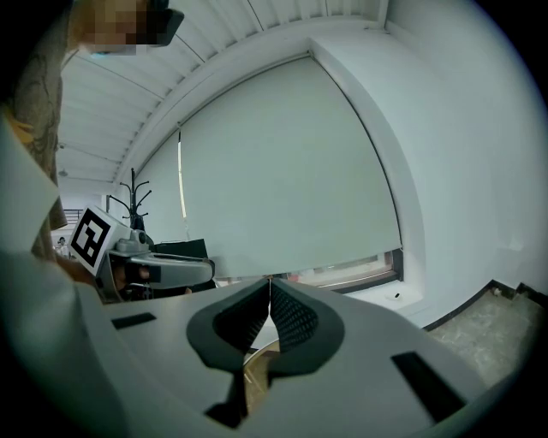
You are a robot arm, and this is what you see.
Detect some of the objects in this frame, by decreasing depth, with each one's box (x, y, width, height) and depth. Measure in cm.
1. white roller blind: [136, 133, 52, 110], 131.8 cm
2. white roller blind: [182, 59, 218, 218], 84.7 cm

